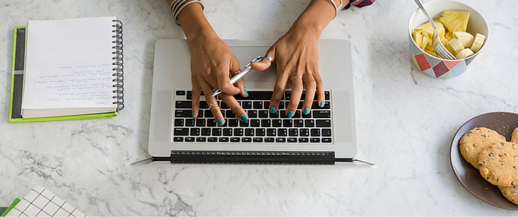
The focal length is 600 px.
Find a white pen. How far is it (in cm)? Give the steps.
Pixel: (240, 74)
Edges: (212, 96), (261, 56)
Apparent span = √((261 − 212)² + (96 − 56)²) = 63 px
Physical span ≈ 10.8 cm
Distance = focal length × physical span / apparent span = 600 × 10.8 / 63 = 102.9 cm
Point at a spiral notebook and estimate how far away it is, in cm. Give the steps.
Pixel: (66, 70)
Edges: (11, 92), (121, 47)
Apparent span = √((121 − 11)² + (92 − 47)²) = 119 px
Physical span ≈ 21.3 cm
Distance = focal length × physical span / apparent span = 600 × 21.3 / 119 = 107.4 cm
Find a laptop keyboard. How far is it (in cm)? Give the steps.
Pixel: (256, 122)
Edges: (174, 120), (331, 123)
Apparent span = √((331 − 174)² + (123 − 120)²) = 157 px
Physical span ≈ 27.1 cm
Distance = focal length × physical span / apparent span = 600 × 27.1 / 157 = 103.6 cm
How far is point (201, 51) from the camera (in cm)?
105.6
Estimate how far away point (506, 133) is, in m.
1.022
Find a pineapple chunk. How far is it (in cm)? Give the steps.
Pixel: (455, 20)
Edges: (439, 18), (467, 22)
Apparent span = √((467 − 439)² + (22 − 18)²) = 28 px
Physical span ≈ 5.0 cm
Distance = focal length × physical span / apparent span = 600 × 5.0 / 28 = 107.1 cm
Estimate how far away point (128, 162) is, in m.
1.034
